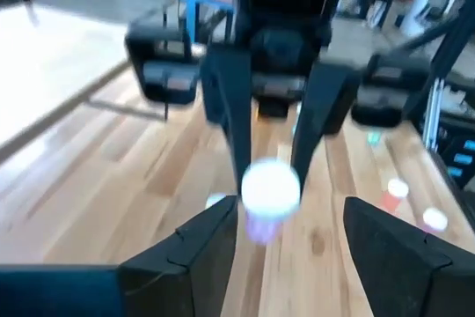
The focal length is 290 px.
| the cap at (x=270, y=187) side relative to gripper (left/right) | left |
